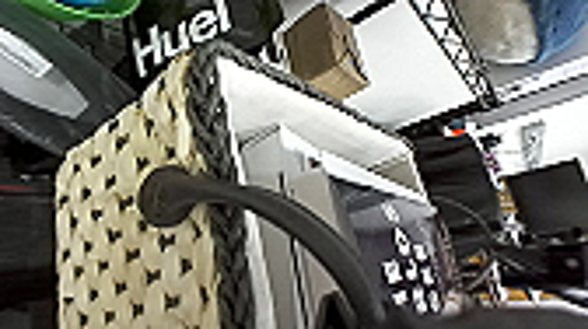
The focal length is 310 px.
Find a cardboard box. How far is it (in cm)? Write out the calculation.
Location: (323, 43)
Opposite edges: (295, 22), (360, 87)
Size in the image = sqrt((360 - 295)**2 + (87 - 22)**2) = 92 px
Actual size ~ 19.6 cm
Depth = focal length * actual size / size in the image = 310 * 19.6 / 92 = 66.0 cm
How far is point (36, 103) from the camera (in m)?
0.363
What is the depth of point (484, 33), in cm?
41.2
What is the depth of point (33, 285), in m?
0.784
